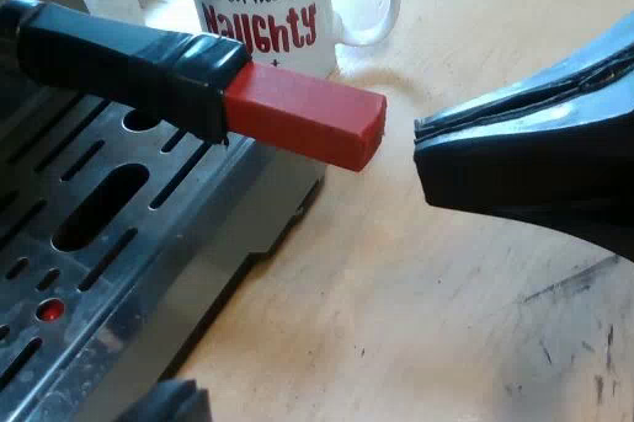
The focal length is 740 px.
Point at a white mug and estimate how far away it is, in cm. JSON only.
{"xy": [265, 5], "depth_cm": 41.7}
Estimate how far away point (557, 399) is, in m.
0.330
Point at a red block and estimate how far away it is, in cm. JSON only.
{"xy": [308, 116], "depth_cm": 21.9}
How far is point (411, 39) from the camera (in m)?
0.508
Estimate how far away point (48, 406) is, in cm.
26.9
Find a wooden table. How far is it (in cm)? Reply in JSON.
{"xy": [406, 356], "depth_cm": 34.5}
